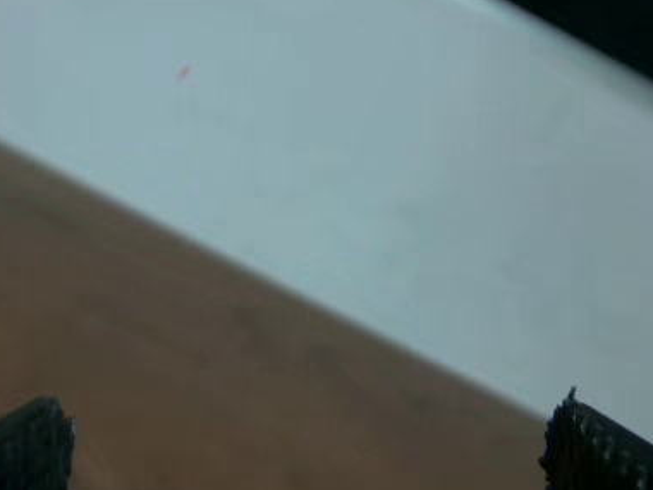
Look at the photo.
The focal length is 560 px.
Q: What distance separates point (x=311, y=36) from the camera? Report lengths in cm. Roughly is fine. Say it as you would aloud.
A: fifty-six centimetres
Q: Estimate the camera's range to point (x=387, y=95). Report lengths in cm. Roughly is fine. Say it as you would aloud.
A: fifty-seven centimetres
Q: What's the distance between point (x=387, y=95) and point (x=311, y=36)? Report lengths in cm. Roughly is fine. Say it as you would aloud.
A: ten centimetres
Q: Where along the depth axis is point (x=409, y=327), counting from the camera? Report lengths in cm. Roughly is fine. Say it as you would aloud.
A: sixty-five centimetres
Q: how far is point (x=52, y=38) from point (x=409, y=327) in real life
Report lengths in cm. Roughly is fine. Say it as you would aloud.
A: fifty centimetres
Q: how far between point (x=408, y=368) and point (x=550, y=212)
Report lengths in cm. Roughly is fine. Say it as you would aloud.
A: twenty-three centimetres
